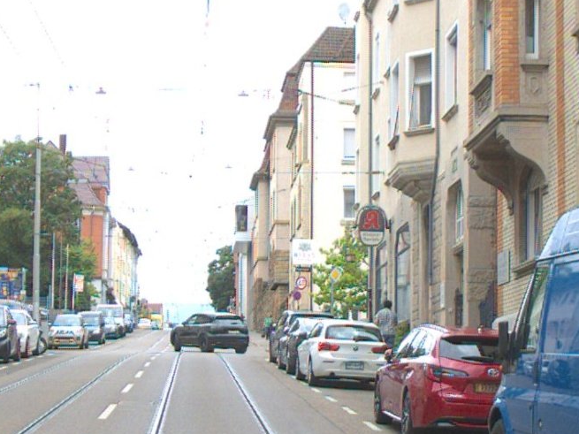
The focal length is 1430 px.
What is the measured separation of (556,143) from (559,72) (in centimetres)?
116

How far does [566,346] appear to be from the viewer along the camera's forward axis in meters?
10.1

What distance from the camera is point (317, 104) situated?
80227 millimetres

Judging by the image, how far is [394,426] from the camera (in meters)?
20.1

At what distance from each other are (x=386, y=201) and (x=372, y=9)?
729cm

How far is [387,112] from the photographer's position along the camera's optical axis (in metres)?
45.7

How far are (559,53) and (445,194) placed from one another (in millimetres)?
10975

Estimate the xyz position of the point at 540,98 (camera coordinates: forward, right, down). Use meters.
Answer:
(25.16, 4.36, -1.94)

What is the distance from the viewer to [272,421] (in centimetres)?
1997

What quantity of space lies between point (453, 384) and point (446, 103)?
735 inches

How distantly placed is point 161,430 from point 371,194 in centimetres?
3142

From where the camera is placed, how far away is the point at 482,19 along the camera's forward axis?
2758 centimetres

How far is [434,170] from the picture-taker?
3637cm

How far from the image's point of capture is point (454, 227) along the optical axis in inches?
1373

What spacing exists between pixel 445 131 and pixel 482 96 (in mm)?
8503

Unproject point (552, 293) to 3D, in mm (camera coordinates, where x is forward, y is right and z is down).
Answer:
(10768, 1972, 551)

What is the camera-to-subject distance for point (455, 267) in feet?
114

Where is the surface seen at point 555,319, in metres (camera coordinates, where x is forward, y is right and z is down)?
(10.68, 1.98, 0.73)

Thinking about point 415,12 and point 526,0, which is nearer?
point 526,0
